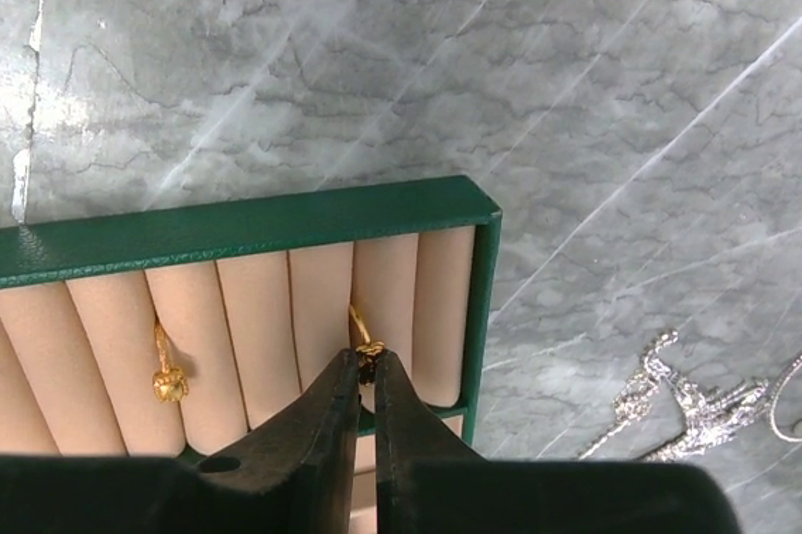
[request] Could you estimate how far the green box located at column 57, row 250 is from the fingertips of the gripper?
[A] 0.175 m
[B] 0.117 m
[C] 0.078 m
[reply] C
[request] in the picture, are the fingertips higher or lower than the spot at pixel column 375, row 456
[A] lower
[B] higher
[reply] B
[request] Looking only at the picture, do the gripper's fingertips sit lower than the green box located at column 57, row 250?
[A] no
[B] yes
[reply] B
